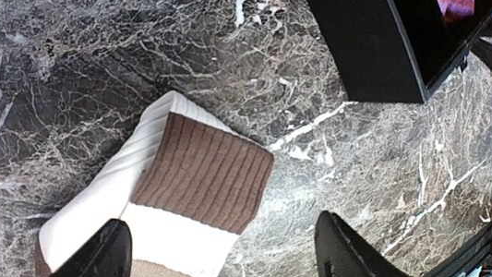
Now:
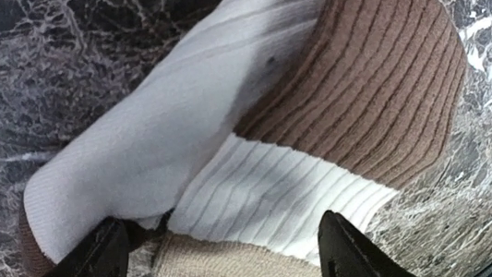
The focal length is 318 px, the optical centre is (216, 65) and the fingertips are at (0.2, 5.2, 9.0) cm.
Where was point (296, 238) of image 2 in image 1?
[178, 262]
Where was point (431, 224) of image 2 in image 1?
[296, 262]
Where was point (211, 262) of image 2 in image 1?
[133, 272]
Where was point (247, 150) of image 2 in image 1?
[139, 209]
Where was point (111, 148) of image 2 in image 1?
[81, 210]
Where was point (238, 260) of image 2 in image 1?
[148, 272]
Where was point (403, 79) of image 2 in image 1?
[216, 175]
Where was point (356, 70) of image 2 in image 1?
[181, 174]
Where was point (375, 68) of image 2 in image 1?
[194, 172]
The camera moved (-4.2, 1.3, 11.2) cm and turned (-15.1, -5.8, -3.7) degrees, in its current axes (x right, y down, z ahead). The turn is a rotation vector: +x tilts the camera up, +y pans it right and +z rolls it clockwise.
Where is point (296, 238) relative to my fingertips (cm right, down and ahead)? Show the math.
In image 1: (178, 262)
Lens distortion: too large to triangulate
Depth by eye ≈ 9.9 cm
Right of the camera ≈ 2.8 cm
Down from the camera ≈ 6.1 cm
Offset = (right, down, depth) - fingertips = (2.8, 6.1, 9.9) - (0.2, 5.2, 9.0) = (2.6, 0.9, 0.9) cm
Between the fingers? maybe
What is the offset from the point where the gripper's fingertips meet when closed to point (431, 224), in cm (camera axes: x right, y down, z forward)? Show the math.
In image 1: (296, 262)
Lens distortion: too large to triangulate
Depth by eye ≈ 13.6 cm
Right of the camera ≈ 12.2 cm
Down from the camera ≈ 9.0 cm
Offset = (right, down, depth) - fingertips = (12.2, 9.0, 13.6) - (0.2, 5.2, 9.0) = (12.0, 3.8, 4.6) cm
Between the fingers? no
